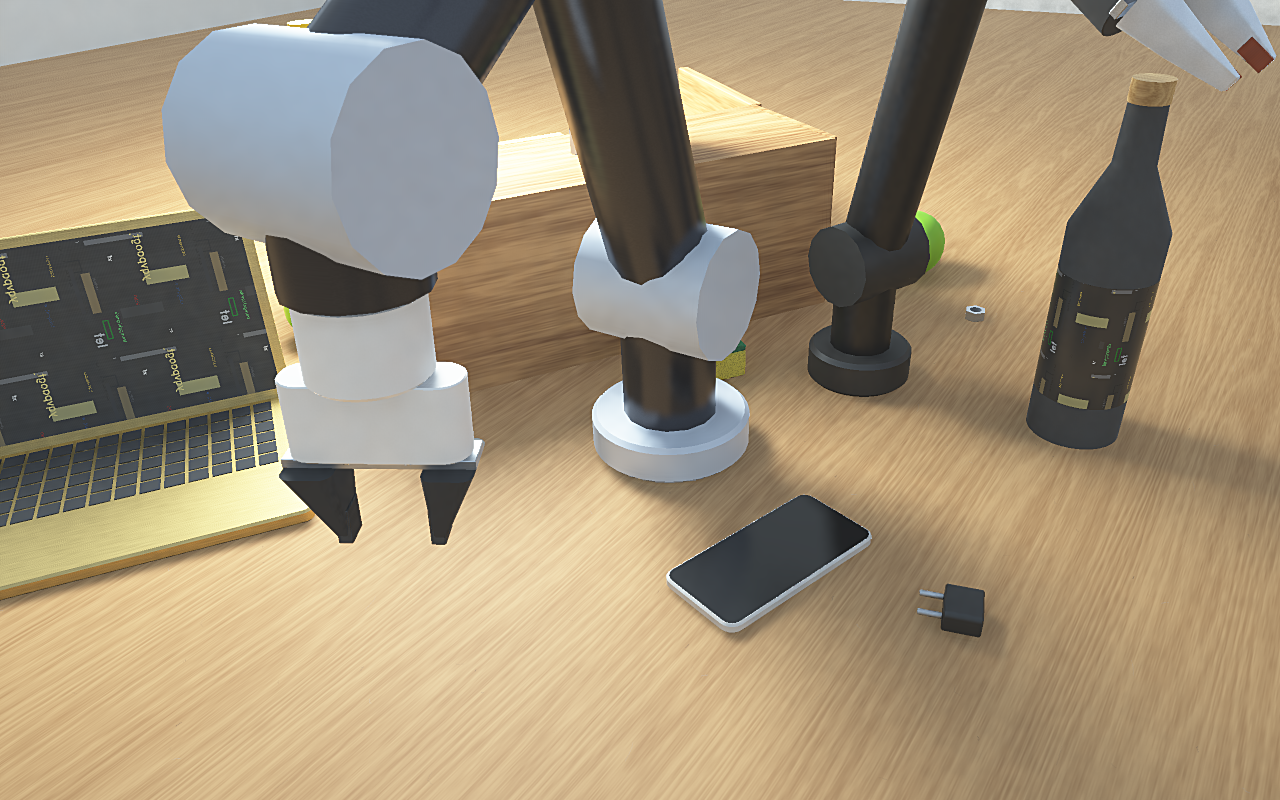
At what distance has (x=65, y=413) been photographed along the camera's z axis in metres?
0.843

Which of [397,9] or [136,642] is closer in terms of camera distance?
[397,9]

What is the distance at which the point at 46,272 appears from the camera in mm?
808

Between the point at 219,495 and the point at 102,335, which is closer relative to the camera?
the point at 219,495

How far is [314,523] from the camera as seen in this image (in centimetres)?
75.3

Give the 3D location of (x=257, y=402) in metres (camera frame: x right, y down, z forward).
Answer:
(-0.368, 0.002, 0.899)

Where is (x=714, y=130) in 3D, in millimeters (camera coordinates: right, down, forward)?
(81, -294, 1017)

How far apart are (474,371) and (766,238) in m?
0.340

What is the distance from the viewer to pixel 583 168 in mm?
662

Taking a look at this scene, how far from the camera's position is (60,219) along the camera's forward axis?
1418mm

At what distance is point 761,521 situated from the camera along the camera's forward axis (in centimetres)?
72.2

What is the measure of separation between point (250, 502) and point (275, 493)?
0.020 metres

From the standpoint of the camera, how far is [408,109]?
1.333ft

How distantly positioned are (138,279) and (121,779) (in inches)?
18.12

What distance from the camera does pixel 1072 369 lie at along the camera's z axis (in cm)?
77.2

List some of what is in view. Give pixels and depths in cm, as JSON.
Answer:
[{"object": "phone", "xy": [767, 562], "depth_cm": 68.1}, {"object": "plug", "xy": [958, 609], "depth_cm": 62.0}]

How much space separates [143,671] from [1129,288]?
76.7 cm

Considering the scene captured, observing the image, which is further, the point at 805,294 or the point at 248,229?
the point at 805,294
